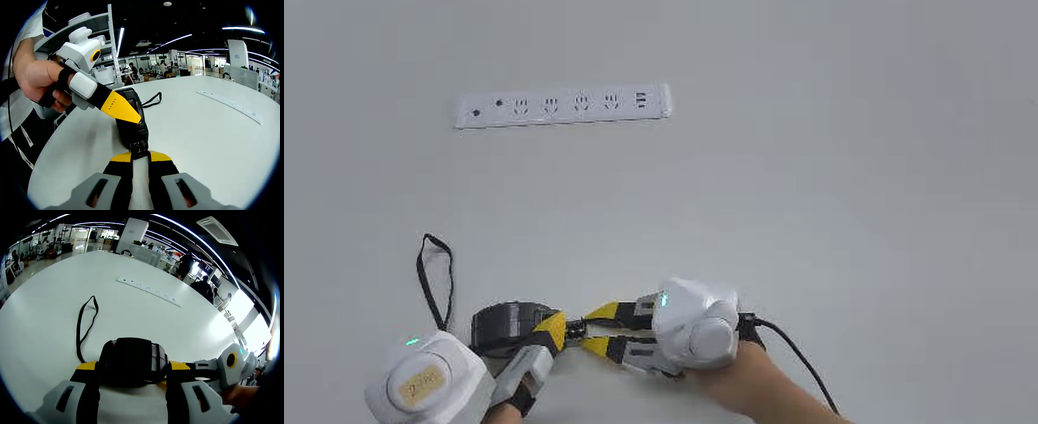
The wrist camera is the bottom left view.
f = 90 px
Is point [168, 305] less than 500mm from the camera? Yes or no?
yes

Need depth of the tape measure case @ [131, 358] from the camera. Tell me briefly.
The z-distance from the camera to the tape measure case @ [131, 358] is 79mm.

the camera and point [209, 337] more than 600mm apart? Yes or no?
no

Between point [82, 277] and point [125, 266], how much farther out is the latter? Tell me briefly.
The difference in camera distance, point [125, 266] minus point [82, 277], is 220mm.

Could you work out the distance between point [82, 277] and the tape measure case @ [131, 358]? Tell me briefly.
The Euclidean distance from point [82, 277] to the tape measure case @ [131, 358] measures 339mm.

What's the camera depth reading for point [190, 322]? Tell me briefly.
The z-distance from the camera to point [190, 322] is 324mm.

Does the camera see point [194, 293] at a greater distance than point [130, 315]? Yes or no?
yes

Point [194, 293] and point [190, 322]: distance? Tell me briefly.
The straight-line distance between point [194, 293] and point [190, 322] is 606mm.

